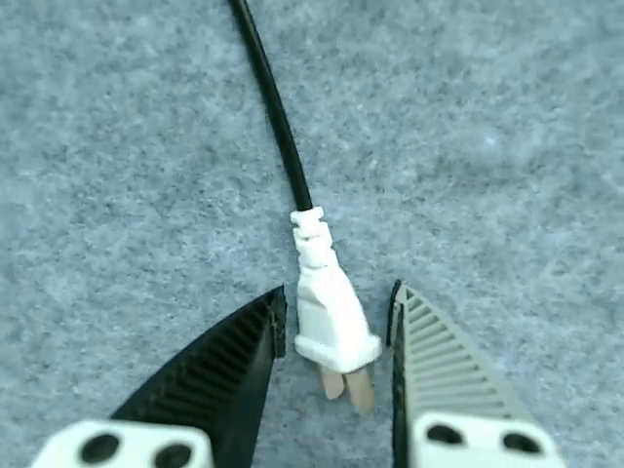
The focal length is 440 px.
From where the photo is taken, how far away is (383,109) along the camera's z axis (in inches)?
3.53

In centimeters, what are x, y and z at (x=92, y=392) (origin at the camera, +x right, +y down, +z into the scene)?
(-6.1, 4.4, 12.2)

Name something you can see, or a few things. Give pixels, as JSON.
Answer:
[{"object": "white plug", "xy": [331, 316]}]

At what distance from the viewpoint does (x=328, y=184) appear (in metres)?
0.10

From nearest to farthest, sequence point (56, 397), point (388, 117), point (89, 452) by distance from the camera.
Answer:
1. point (89, 452)
2. point (388, 117)
3. point (56, 397)

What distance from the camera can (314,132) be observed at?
9.2 centimetres

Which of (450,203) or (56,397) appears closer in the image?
(450,203)

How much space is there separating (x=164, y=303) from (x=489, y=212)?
0.08 metres

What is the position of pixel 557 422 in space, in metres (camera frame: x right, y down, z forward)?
(0.070, 0.054, 0.127)

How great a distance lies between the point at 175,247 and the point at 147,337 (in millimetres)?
28

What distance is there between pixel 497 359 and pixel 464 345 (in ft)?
0.09

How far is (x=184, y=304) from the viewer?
11.0cm

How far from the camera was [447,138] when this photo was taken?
0.09m

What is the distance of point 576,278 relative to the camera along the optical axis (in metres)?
0.11

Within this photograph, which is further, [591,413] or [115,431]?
[591,413]

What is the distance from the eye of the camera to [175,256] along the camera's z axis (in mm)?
104

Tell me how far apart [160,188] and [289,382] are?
2.45 inches

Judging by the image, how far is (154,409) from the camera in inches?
3.25
